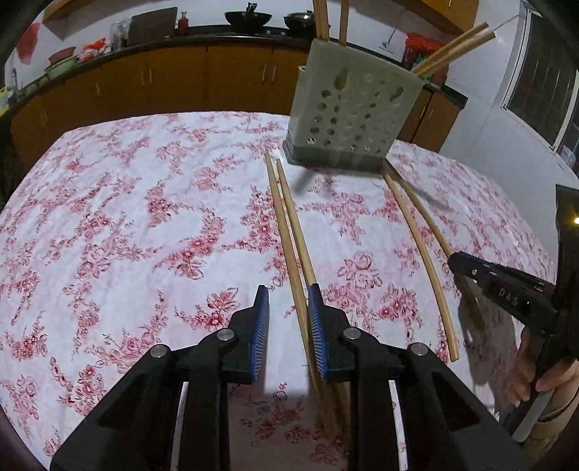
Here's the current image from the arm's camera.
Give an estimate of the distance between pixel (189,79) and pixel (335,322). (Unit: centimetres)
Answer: 146.3 centimetres
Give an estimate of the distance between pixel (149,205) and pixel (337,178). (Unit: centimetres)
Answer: 20.2 centimetres
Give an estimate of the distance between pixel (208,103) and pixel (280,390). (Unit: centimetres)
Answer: 147.3 centimetres
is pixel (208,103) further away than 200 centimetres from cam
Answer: no
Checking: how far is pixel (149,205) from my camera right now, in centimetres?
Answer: 17.2 centimetres
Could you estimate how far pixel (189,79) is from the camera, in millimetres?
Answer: 1000 millimetres
